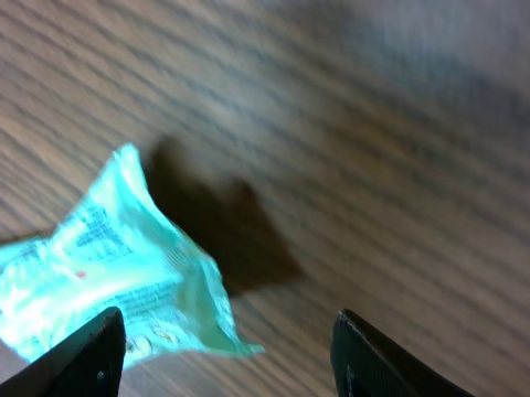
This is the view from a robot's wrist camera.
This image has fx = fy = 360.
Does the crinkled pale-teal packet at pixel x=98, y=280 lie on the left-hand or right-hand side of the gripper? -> Left.
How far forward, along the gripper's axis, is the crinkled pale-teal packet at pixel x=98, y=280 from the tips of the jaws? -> 0.03 metres.
